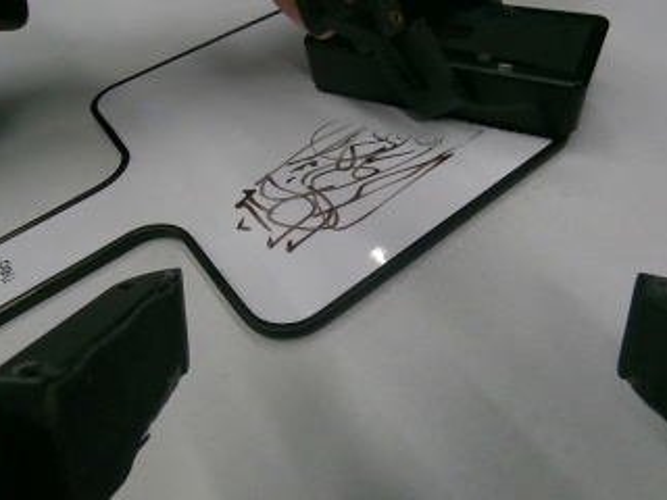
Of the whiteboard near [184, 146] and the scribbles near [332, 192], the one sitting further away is the whiteboard.
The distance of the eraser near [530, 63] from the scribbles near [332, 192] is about 9.3 centimeters.
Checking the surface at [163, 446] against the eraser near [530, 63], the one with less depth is the surface at [163, 446].
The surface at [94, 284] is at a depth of 17.7 centimeters.
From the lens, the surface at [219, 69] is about 26.1 centimeters away.
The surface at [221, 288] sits 16.5 centimeters from the camera.
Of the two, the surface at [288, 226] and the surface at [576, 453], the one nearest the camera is the surface at [576, 453].
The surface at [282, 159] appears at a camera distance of 20.3 centimeters.
